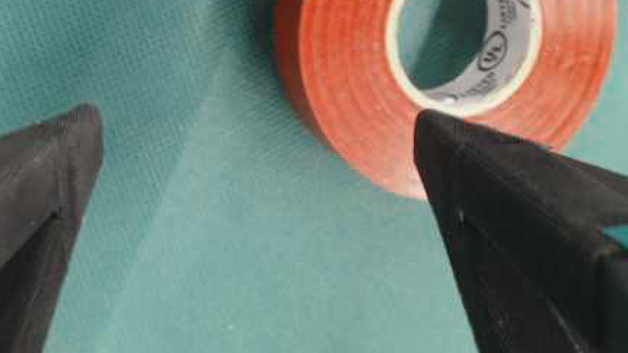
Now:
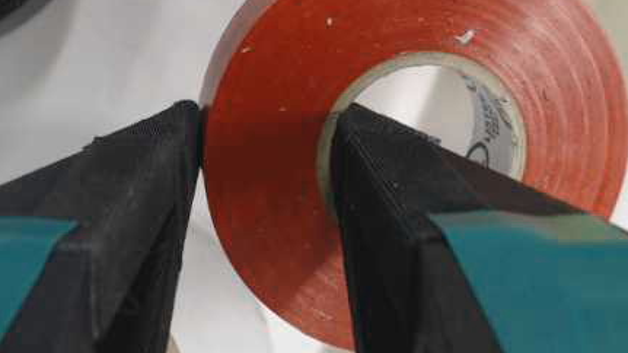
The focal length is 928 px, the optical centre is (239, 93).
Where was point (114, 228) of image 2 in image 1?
on the gripper
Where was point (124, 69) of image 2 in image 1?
out of view
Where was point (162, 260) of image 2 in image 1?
on the gripper
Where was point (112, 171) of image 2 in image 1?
on the gripper
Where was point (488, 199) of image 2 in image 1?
on the gripper
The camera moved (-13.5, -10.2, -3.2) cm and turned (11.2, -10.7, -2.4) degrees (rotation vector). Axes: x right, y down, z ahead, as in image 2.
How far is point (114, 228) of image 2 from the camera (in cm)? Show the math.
Match in image 1: it moves with the camera, so can't triangulate
Depth ~ 9.6 cm
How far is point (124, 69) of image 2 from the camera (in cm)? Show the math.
Match in image 1: out of view, so can't triangulate
Depth ~ 20.8 cm
